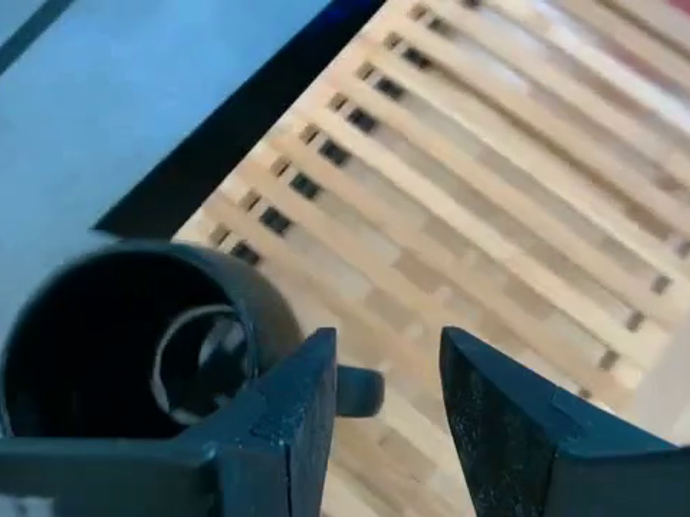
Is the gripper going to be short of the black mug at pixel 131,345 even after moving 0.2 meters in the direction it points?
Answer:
No
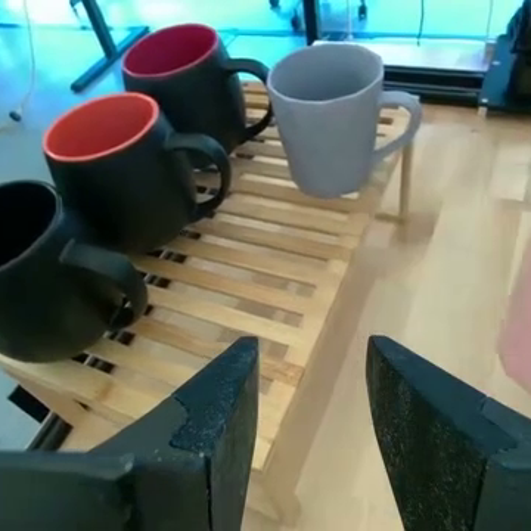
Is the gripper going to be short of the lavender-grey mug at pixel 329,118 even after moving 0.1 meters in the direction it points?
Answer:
Yes
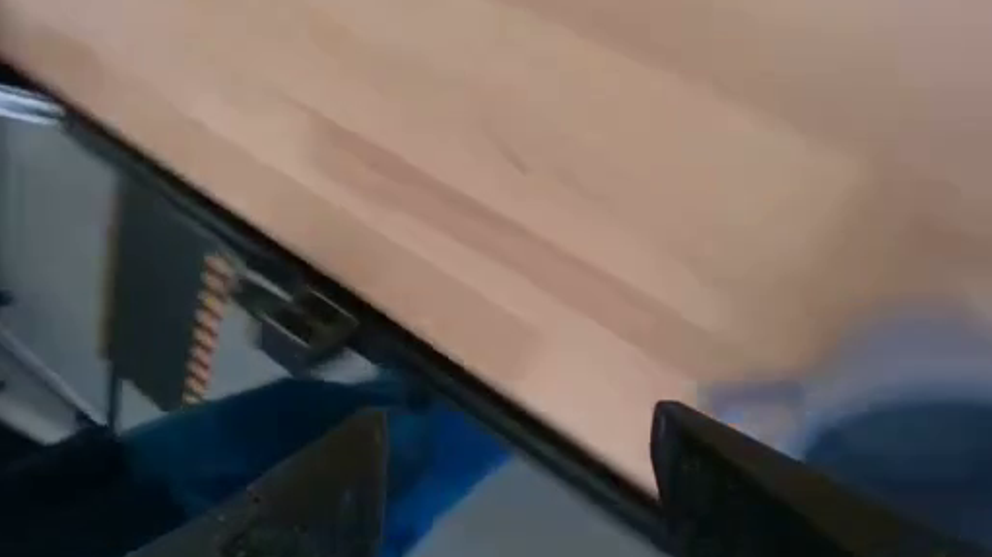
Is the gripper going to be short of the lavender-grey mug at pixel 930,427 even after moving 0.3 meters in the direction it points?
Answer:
No
